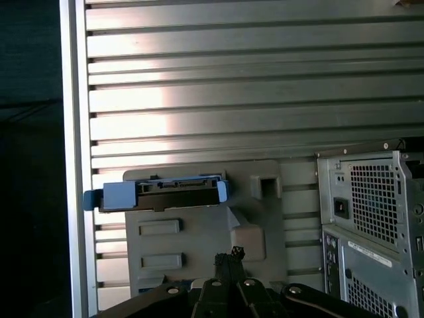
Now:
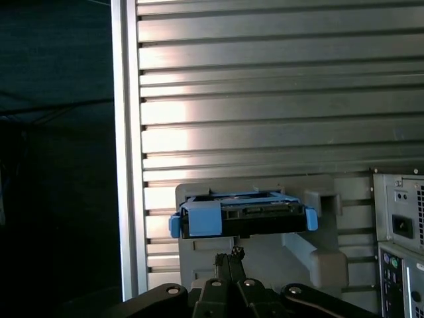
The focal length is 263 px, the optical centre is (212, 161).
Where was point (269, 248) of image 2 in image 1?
[216, 232]
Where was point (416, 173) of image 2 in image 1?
[345, 153]
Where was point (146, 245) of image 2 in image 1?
[95, 232]
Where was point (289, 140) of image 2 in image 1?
[236, 126]
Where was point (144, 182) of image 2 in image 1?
[92, 169]
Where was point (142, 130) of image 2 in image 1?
[90, 117]
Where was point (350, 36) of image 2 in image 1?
[295, 25]
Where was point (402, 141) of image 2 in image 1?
[346, 127]
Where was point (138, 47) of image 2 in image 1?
[87, 35]
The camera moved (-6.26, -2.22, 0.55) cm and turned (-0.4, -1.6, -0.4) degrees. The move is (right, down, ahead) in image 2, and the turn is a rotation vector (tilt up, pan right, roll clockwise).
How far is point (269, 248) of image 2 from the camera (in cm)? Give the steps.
Match in image 1: (216, 232)
Lens distortion: small
With the camera's turn undone = (216, 232) rotated by (0.4, 1.6, 0.4) degrees = (223, 230)
Shift in x = 223 - 269 = -46 px
Pixels from centre = 223 - 212 = 11 px
Depth = (focal length * move right - pixels from centre * move ahead) / shift = (263 * (-6.26) - 11 * 0.55) / (-46) = (-1646.38 - 6.05) / (-46) = -1652.43 / (-46) = 35.9 cm
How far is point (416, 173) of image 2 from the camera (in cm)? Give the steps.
Match in image 1: (345, 153)
Lens distortion: small
With the camera's turn undone = (345, 153) rotated by (0.4, 1.6, 0.4) degrees = (354, 152)
Shift in x = 354 - 416 = -62 px
Pixels from centre = 354 - 212 = 142 px
Depth = (focal length * move right - pixels from centre * move ahead) / shift = (263 * (-6.26) - 142 * 0.55) / (-62) = (-1646.38 - 78.1) / (-62) = -1724.48 / (-62) = 27.8 cm
